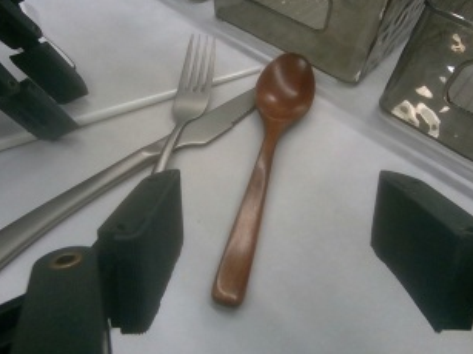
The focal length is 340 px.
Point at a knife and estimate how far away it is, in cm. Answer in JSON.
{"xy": [3, 245], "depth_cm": 16.6}
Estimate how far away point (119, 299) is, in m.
0.068
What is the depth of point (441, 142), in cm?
21.9
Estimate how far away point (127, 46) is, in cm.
27.6
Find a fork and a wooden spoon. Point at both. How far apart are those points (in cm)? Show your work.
Fork: pixel (194, 86), depth ≈ 24.3 cm
Wooden spoon: pixel (285, 88), depth ≈ 22.5 cm
Gap across the image ≈ 6.4 cm
Depth gap = 24.3 − 22.5 = 1.8 cm
Total distance = √(gap across the image² + depth gap²) = √(6.4² + 1.8²) = 6.6 cm
